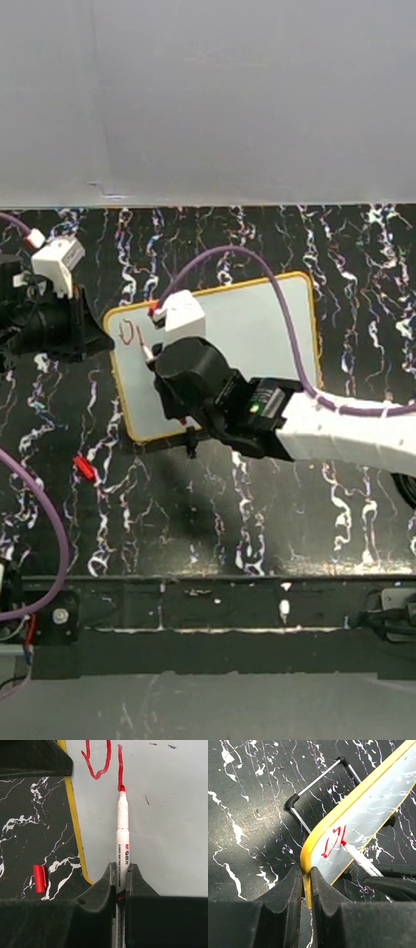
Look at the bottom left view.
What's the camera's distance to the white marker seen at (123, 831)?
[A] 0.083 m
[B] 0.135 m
B

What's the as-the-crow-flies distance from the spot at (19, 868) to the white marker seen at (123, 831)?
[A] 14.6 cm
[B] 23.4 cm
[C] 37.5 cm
B

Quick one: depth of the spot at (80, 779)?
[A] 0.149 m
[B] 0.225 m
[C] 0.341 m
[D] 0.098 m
A

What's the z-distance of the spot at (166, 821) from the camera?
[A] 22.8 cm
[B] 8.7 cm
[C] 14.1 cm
C

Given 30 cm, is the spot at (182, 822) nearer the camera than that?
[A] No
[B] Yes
B

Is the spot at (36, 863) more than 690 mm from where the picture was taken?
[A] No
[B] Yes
A

